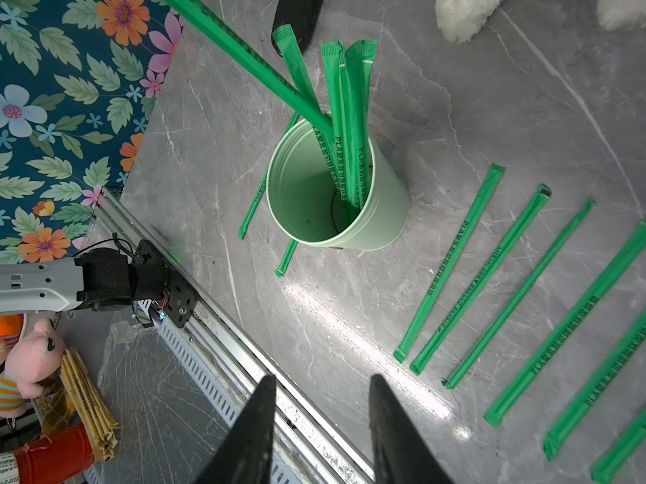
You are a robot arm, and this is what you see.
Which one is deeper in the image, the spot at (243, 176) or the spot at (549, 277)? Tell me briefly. I'd go with the spot at (243, 176).
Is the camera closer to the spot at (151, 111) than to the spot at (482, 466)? No.
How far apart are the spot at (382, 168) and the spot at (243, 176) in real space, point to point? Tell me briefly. Around 30.5 centimetres.
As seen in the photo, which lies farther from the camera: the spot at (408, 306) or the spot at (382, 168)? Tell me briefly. The spot at (408, 306) sits farther back.
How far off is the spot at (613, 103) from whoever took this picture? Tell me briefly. Estimated at 26.8 centimetres.
